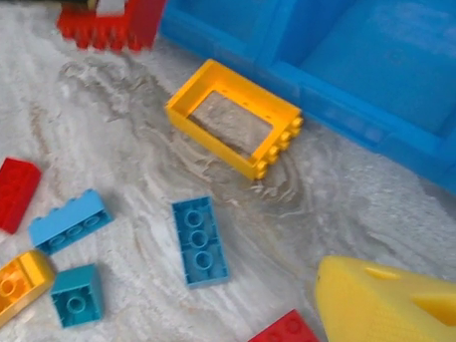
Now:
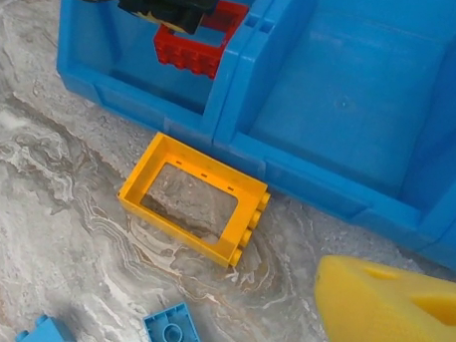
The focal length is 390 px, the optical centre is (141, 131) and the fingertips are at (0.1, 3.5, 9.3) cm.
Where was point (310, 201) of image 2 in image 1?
[339, 129]
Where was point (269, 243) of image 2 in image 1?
[295, 166]
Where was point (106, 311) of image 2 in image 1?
[142, 200]
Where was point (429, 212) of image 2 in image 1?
[446, 140]
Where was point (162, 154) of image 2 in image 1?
[211, 81]
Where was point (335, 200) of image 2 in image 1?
[361, 125]
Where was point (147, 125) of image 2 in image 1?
[201, 54]
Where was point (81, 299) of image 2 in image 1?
[122, 189]
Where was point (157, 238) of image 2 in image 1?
[195, 150]
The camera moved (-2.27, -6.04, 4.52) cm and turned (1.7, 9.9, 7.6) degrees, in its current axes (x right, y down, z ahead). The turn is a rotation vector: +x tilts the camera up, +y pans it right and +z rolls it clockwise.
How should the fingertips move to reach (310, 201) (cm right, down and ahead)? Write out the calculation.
Same point in image 1: (339, 129)
Lens distortion: small
Corrected for the turn = (339, 129) rotated by (-1.7, -9.9, -7.6) degrees = (259, 120)
Disparity in y = 120 − 201 = -81 px
Pixels from centre = 120 − 131 = -11 px
Depth = (focal length × move down − pixels from centre × move ahead) ÷ disparity = (390 × (-6.04) − (-11) × 4.52) ÷ (-81) = (-2355.6 − (-49.72)) ÷ (-81) = -2305.88 ÷ (-81) = 28.5 cm
Right of the camera = (x − centre x) × depth ÷ focal length = (310 − 141) × 28.5 ÷ 390 = 12.3 cm
Down from the camera = (y − centre y) × depth ÷ focal length = (201 − 131) × 28.5 ÷ 390 = 5.1 cm
From the fingertips = (right, down, depth) − fingertips = (12.3, 5.1, 28.5) − (0.1, 3.5, 9.3) = (12.2, 1.6, 19.2) cm
Between the fingers? no
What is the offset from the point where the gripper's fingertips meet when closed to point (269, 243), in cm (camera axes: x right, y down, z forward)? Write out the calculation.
Same point in image 1: (295, 166)
Lens distortion: small
Corrected for the turn = (295, 166) rotated by (-1.7, -9.9, -7.6) degrees = (226, 160)
Disparity in y = 160 − 243 = -83 px
Pixels from centre = 160 − 131 = 29 px
Depth = (focal length × move down − pixels from centre × move ahead) ÷ disparity = (390 × (-6.04) − 29 × 4.52) ÷ (-83) = (-2355.6 − 131.08) ÷ (-83) = -2486.68 ÷ (-83) = 30.0 cm
Right of the camera = (x − centre x) × depth ÷ focal length = (269 − 141) × 30.0 ÷ 390 = 9.8 cm
Down from the camera = (y − centre y) × depth ÷ focal length = (243 − 131) × 30.0 ÷ 390 = 8.6 cm
From the fingertips = (right, down, depth) − fingertips = (9.8, 8.6, 30.0) − (0.1, 3.5, 9.3) = (9.7, 5.1, 20.7) cm
Between the fingers? no
